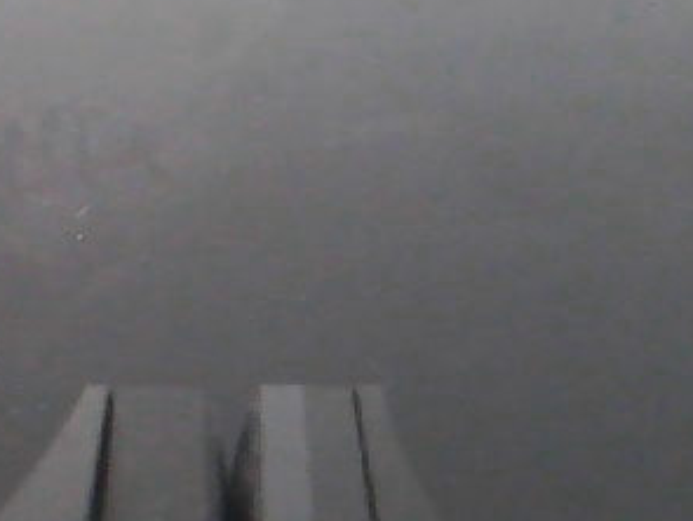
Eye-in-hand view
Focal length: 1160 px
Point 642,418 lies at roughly 312 millimetres from the camera.
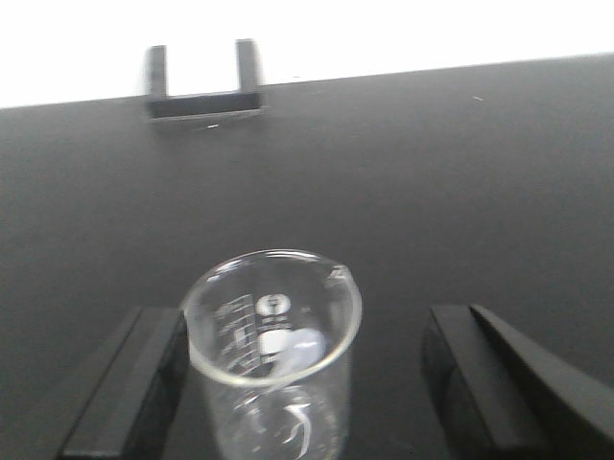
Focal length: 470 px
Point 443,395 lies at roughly 96 millimetres from the camera.
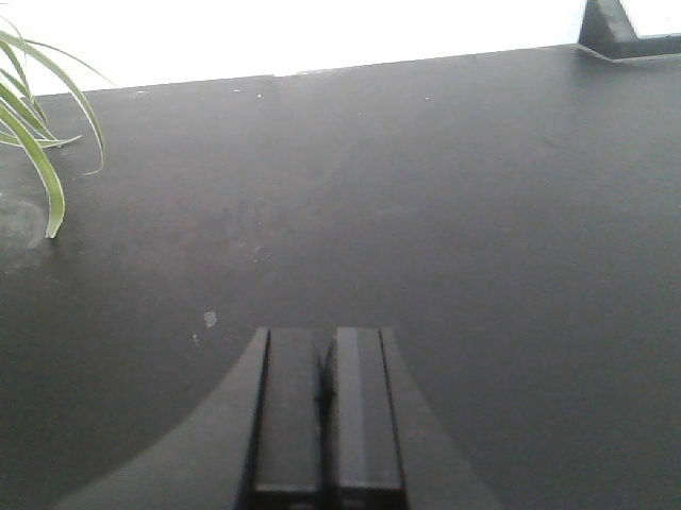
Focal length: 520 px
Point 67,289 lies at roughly 379 millimetres from the camera.
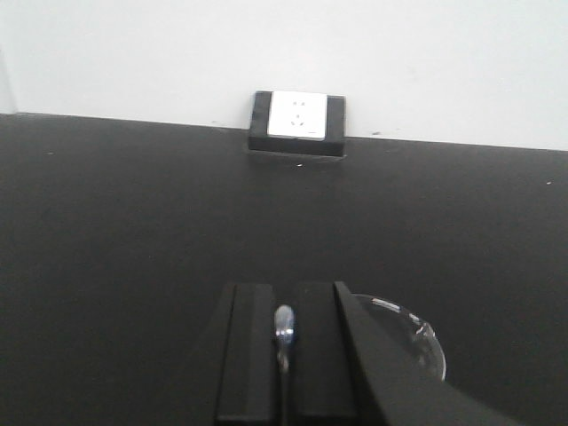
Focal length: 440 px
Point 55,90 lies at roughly 741 millimetres from the camera.
